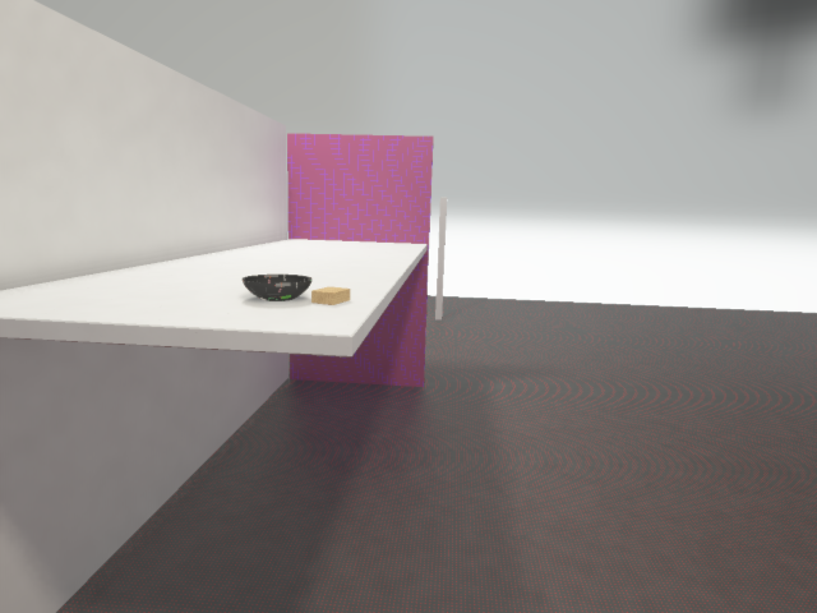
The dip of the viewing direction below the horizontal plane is 11 deg.
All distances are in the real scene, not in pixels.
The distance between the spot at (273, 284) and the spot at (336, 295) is 4in.
